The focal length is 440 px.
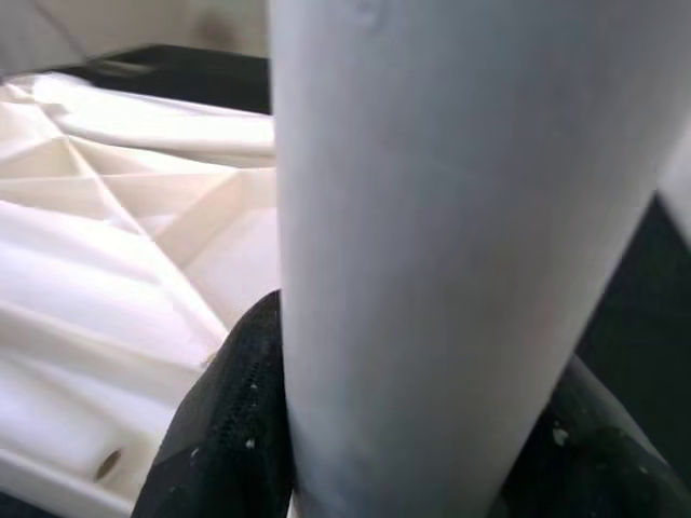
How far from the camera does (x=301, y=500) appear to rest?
0.068m

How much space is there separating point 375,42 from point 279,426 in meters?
0.050

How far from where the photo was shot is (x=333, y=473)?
0.061 m

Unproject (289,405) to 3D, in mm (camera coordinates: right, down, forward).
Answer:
(-8, 22, 63)

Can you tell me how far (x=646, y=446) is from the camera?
58mm

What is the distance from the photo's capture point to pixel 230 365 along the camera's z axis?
0.212ft

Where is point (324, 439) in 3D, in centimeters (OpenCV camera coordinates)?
(-0.3, 2.5, 6.0)

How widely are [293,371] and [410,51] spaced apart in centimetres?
4.2

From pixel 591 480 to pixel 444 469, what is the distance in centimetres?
1.9

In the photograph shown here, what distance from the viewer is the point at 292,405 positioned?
62 millimetres

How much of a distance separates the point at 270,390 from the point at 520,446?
1.42 inches

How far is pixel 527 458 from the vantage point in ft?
0.202

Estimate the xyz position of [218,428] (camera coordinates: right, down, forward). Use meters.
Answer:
(-0.016, 0.022, 0.056)

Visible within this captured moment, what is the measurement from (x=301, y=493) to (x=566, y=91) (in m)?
0.065

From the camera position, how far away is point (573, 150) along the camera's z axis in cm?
4.5

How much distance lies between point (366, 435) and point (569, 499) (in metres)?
0.028

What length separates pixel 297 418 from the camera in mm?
62

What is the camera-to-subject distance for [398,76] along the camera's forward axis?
0.044 metres
